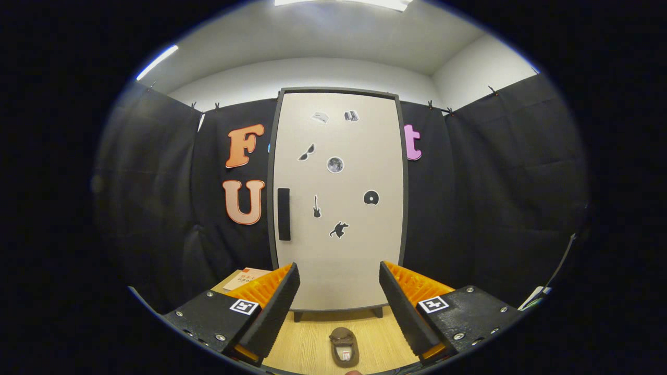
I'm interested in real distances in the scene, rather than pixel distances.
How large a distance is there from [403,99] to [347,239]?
1.206m

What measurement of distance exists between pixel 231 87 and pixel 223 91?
74mm

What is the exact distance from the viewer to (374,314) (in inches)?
19.15

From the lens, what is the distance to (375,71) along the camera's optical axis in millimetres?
1025

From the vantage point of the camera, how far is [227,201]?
2.891 feet

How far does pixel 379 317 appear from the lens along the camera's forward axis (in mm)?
466

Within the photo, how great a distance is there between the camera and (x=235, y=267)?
90.7cm

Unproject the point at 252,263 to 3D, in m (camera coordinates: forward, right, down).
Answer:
(0.901, -0.537, 0.504)

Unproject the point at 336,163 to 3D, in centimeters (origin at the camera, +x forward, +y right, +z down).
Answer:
(40.5, -0.4, -8.4)

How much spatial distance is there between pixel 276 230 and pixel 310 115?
34.4 cm

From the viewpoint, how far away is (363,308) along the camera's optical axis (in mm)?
431

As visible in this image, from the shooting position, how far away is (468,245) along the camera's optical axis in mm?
763

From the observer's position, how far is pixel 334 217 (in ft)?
1.339

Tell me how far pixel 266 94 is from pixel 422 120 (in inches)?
43.46

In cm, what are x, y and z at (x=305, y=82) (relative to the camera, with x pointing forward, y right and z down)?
(97.0, -23.6, -93.3)

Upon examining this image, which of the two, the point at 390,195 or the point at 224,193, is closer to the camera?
the point at 390,195

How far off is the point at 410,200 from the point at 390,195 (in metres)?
0.622

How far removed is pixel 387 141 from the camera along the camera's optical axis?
421mm

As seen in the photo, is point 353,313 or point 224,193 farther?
point 224,193

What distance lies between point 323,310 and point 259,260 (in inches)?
26.21

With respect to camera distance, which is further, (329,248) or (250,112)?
(250,112)
